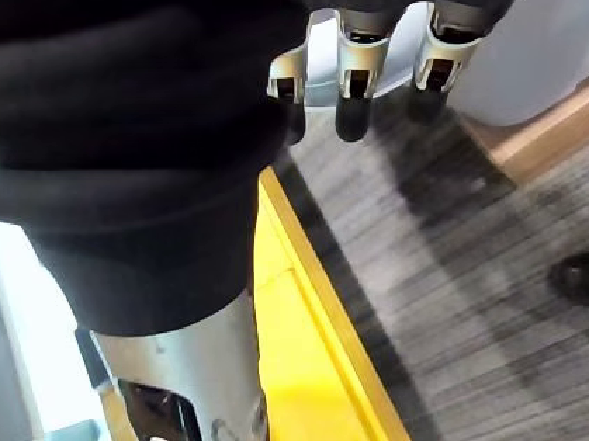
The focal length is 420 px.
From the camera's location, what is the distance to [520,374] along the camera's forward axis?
0.557m

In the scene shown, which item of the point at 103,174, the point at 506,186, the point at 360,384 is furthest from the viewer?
the point at 506,186

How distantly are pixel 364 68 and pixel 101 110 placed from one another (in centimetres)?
12.2

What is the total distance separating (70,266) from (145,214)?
0.013m

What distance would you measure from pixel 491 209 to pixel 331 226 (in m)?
0.250

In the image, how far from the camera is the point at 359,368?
0.501m

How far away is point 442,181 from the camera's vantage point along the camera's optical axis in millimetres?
621

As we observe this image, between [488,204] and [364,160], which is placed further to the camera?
[364,160]

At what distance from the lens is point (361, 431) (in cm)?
46.3

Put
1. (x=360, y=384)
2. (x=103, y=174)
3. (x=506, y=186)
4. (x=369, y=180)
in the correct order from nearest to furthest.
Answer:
(x=103, y=174)
(x=360, y=384)
(x=506, y=186)
(x=369, y=180)

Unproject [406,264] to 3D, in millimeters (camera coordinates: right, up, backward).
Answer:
(172, -68, -647)

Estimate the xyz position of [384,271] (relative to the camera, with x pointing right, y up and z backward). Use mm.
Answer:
(142, -81, -666)

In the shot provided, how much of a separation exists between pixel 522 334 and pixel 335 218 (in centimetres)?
32.0

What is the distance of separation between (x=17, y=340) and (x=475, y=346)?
100.2 cm

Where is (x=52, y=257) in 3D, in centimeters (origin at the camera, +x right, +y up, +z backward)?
(-3.0, -0.5, -5.3)

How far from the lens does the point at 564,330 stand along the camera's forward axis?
532 mm

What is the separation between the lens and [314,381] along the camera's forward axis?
49.9 cm

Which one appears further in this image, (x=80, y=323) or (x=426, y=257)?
(x=426, y=257)

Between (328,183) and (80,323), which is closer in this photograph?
(80,323)

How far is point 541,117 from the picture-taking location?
0.393 m

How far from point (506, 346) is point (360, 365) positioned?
8.43 inches

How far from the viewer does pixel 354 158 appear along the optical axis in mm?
700

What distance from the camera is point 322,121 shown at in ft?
2.414
